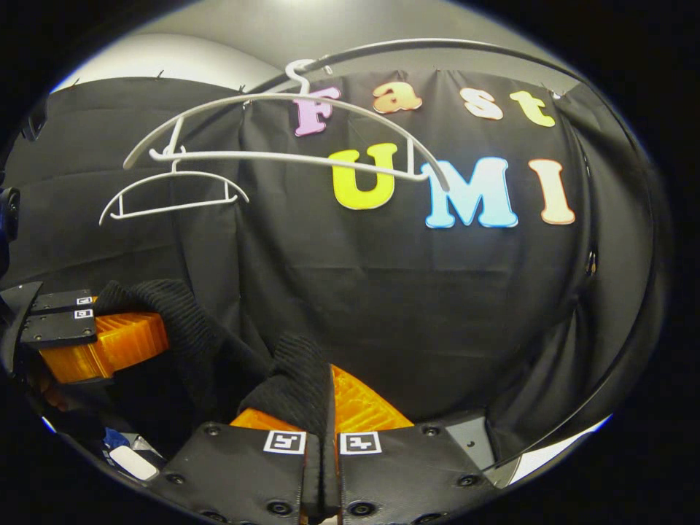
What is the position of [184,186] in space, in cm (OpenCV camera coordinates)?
(-67.3, -37.0, 74.6)

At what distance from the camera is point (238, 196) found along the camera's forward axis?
97.7cm

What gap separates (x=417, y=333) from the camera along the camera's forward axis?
77.3 cm

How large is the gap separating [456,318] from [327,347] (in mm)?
511

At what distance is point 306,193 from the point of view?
0.924 meters

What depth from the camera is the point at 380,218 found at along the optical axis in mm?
827

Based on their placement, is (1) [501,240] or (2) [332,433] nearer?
(2) [332,433]

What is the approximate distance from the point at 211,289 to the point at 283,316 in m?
0.336

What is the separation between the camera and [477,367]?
69.8 cm

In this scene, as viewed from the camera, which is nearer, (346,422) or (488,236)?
(346,422)

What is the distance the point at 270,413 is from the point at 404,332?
0.773 m

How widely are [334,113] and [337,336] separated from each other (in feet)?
3.633

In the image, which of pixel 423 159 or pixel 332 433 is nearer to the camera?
pixel 332 433

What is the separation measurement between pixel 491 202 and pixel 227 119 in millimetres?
1298

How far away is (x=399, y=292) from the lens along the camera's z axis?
79.8 cm

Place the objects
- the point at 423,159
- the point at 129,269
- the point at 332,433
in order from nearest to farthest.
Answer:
the point at 332,433
the point at 129,269
the point at 423,159

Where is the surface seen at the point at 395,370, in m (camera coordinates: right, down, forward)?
(0.184, 0.463, 0.795)

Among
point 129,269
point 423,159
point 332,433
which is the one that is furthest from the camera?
point 423,159

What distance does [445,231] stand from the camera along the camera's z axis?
29.38 inches

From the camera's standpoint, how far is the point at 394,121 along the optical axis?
2.608 ft

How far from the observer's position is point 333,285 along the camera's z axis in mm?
877

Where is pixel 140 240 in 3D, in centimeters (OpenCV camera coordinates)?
(-71.1, -9.2, 55.8)

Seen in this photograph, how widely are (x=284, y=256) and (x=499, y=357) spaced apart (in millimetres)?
981
